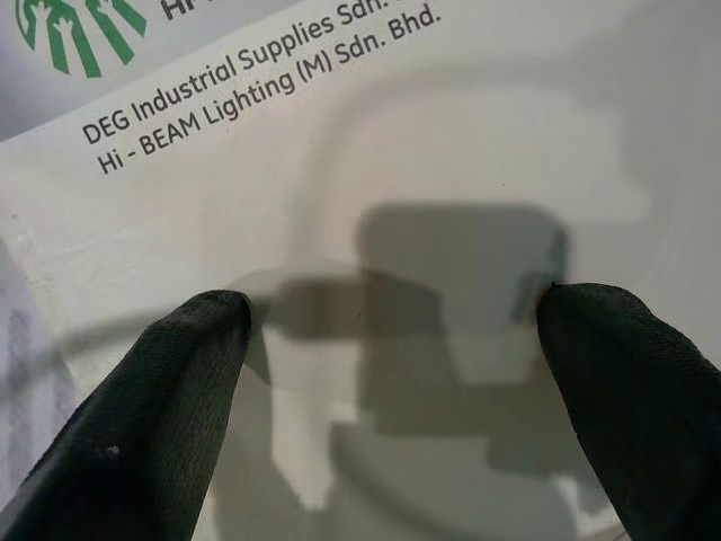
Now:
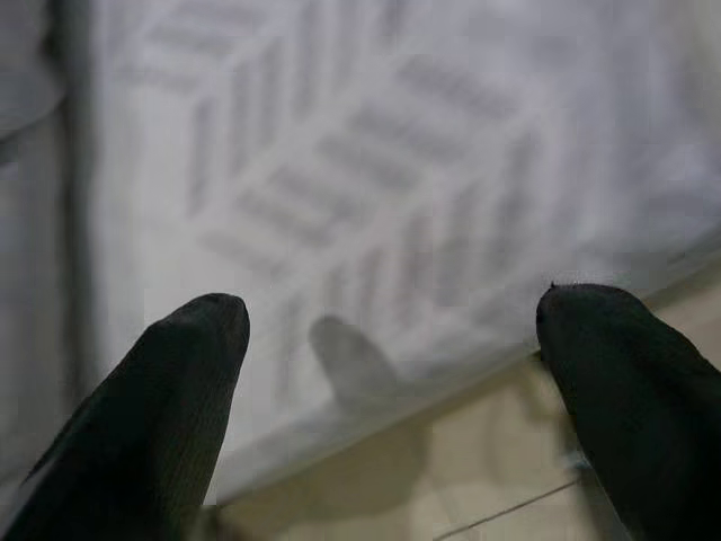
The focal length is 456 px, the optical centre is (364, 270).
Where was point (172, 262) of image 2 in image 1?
out of view
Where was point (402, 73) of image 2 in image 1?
out of view
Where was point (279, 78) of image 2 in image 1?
out of view
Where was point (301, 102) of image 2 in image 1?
out of view
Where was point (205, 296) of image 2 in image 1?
on the gripper
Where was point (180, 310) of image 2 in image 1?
on the gripper
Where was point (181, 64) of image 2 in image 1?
out of view
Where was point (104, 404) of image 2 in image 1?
on the gripper
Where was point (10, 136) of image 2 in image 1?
out of view
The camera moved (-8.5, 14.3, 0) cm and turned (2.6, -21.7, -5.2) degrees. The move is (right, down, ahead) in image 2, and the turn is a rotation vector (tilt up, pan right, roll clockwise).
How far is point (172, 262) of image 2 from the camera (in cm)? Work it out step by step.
Same point in image 1: out of view, so can't triangulate
Depth: about 14.8 cm
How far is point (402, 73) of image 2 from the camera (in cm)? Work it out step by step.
Same point in image 1: out of view, so can't triangulate
Depth: about 11.7 cm
